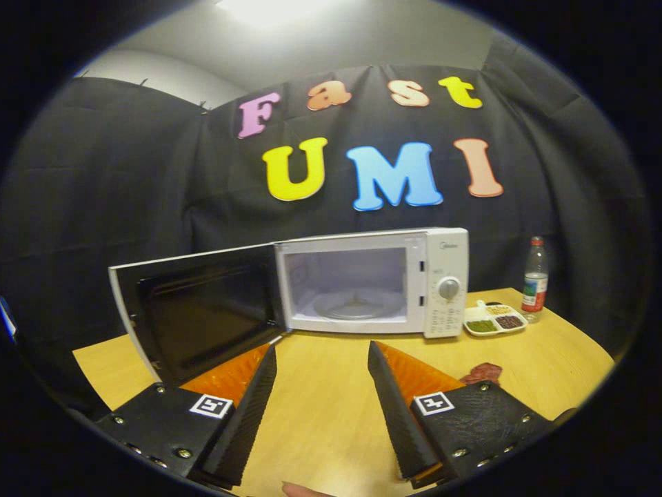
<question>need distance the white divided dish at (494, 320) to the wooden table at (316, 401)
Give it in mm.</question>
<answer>roughly 389 millimetres</answer>
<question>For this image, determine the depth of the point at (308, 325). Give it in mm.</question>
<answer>roughly 455 millimetres</answer>
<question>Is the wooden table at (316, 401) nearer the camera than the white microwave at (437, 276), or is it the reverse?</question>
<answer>the wooden table</answer>
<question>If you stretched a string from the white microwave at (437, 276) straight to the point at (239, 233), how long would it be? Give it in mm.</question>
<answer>roughly 880 millimetres</answer>
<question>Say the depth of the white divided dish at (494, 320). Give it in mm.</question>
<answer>roughly 361 millimetres</answer>
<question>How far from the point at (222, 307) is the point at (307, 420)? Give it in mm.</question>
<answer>roughly 239 millimetres</answer>
